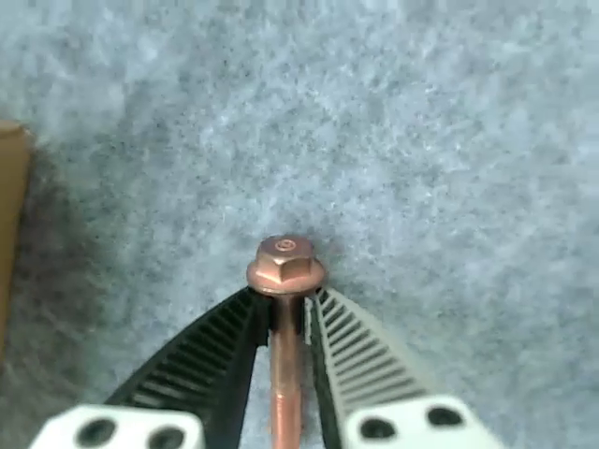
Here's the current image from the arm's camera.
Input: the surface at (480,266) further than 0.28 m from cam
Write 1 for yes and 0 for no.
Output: 0
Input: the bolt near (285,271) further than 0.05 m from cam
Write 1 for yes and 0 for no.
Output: 1
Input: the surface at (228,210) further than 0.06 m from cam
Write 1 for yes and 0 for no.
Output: 1
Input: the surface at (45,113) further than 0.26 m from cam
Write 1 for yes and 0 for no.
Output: 0
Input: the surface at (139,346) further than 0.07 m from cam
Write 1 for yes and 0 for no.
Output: 1
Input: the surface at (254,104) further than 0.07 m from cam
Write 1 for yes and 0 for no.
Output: 1
